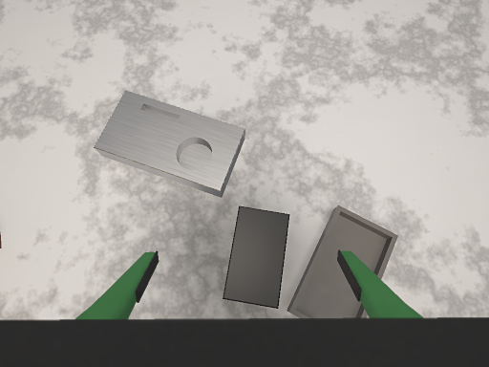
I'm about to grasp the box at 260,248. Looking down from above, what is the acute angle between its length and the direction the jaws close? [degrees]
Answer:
80 deg
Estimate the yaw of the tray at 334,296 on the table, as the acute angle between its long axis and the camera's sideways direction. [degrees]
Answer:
61 deg
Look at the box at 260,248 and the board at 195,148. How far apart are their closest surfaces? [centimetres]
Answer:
1.4 centimeters
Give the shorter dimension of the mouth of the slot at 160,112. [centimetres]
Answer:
0.5 centimeters
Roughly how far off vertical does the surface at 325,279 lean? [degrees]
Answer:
90 deg
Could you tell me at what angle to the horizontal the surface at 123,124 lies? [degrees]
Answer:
0 deg
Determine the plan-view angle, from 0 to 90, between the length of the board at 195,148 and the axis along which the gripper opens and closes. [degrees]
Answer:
20 deg
